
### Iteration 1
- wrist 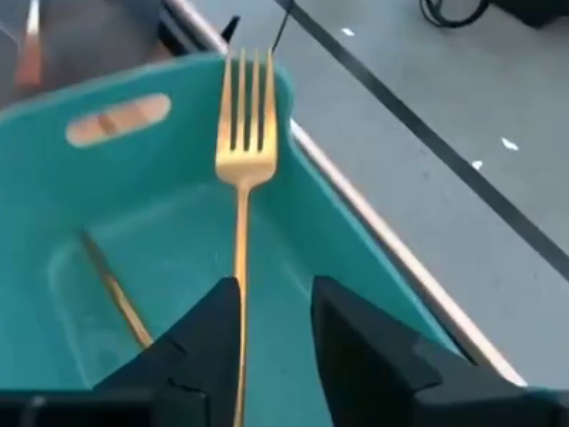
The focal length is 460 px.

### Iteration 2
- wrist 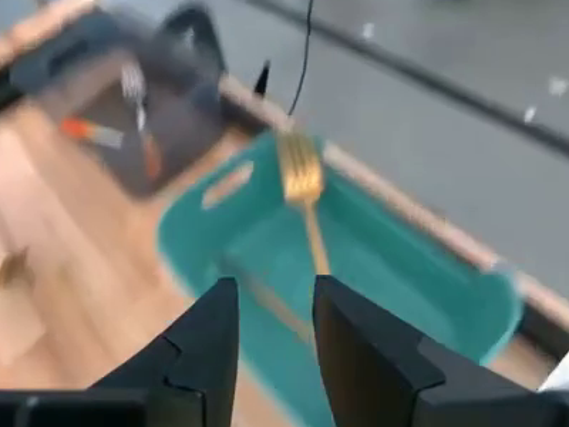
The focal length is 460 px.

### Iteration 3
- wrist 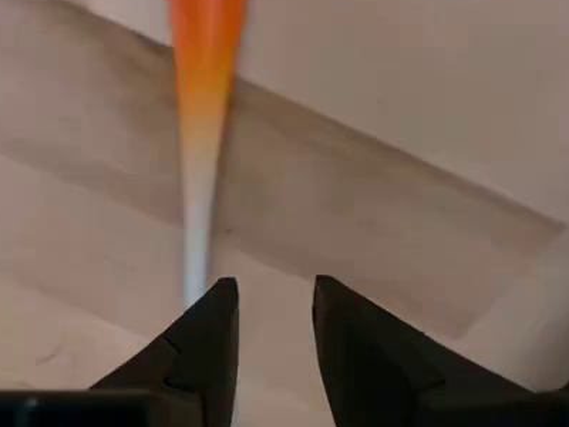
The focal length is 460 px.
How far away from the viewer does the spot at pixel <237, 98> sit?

about 108 mm

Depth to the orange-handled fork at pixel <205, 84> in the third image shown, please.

about 104 mm

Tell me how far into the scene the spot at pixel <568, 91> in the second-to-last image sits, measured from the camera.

about 1564 mm

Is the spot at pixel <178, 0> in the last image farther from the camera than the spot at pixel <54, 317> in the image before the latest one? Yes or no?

no

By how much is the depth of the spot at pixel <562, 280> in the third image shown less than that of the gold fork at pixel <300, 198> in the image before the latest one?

215 mm

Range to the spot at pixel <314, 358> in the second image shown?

about 325 mm

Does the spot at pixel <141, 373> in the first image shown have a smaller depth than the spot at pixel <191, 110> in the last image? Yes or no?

yes

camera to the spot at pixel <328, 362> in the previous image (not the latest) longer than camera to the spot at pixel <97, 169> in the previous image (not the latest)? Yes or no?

no

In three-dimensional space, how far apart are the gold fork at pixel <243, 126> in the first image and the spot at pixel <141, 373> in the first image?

about 155 mm

